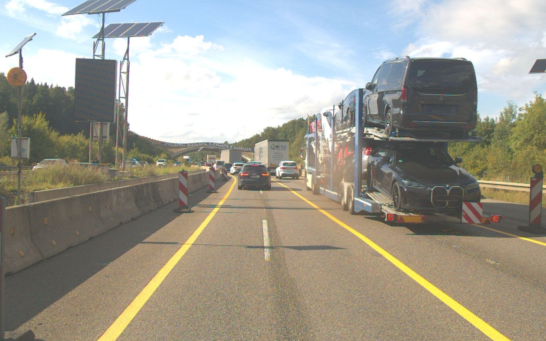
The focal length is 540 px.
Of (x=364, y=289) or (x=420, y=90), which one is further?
(x=420, y=90)

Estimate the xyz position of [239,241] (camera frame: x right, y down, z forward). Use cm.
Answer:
(-63, 129, 1030)

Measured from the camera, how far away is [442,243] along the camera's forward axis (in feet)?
34.1

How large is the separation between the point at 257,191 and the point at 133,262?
65.6 ft

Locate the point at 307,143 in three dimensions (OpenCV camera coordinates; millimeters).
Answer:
(1965, -1460, 30964)

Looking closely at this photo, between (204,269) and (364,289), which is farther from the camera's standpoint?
(204,269)

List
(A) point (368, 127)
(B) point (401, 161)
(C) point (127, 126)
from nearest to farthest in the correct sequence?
(B) point (401, 161) → (A) point (368, 127) → (C) point (127, 126)

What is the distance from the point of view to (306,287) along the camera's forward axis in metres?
6.66

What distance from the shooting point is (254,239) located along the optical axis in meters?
10.7

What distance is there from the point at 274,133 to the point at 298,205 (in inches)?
1734

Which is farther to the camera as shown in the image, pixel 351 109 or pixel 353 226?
pixel 351 109

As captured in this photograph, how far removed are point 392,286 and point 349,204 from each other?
10.3 m

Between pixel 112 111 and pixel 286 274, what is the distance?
1301cm

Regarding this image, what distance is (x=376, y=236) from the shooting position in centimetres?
1119

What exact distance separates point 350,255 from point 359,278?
1783mm

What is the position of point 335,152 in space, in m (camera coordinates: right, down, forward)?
(2.28, -0.61, 19.76)

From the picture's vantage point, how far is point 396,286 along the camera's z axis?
6903 millimetres

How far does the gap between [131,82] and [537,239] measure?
1702 centimetres

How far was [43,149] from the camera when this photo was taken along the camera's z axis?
65.3 meters

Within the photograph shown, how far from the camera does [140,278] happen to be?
702cm

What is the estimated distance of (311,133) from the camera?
2836cm

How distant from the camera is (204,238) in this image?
35.7 ft

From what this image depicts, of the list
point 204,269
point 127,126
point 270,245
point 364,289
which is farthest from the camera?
point 127,126
